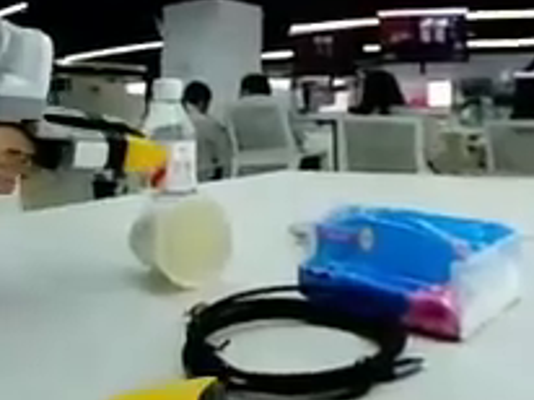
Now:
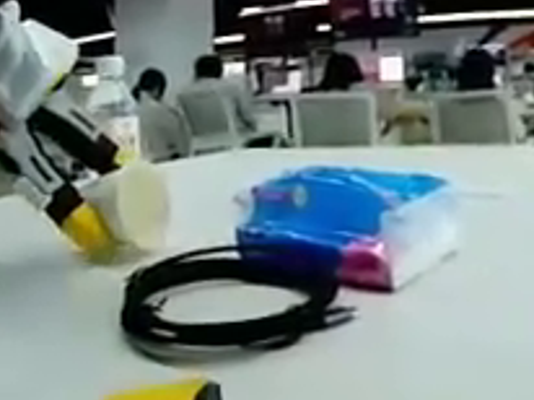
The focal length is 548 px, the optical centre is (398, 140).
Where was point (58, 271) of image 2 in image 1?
[104, 290]
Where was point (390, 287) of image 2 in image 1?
[457, 337]
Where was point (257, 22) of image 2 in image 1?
[306, 40]
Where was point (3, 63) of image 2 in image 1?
moved
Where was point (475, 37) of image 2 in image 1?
[522, 64]
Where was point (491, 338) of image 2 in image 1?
out of view
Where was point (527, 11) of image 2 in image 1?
out of view
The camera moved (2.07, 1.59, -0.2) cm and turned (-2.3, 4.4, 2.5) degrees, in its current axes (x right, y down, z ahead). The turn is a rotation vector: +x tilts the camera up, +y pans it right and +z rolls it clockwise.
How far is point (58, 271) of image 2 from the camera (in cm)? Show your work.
Match in image 1: (104, 290)
Lens distortion: too large to triangulate
Estimated depth: about 37.3 cm
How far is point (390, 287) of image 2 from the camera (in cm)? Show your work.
Match in image 1: (457, 337)
Lens distortion: too large to triangulate
Estimated depth: about 33.9 cm
